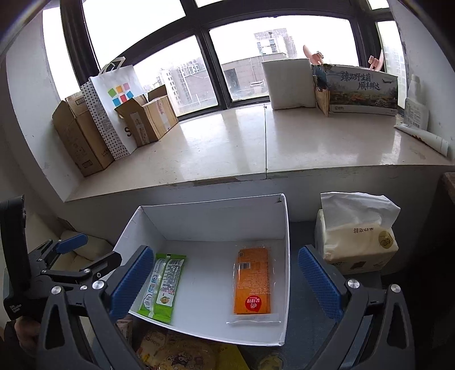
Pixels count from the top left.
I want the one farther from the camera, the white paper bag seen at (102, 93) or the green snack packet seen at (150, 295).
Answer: white paper bag
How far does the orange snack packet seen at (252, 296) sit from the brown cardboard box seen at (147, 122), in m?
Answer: 0.666
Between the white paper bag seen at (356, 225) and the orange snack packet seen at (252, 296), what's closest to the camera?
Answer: white paper bag
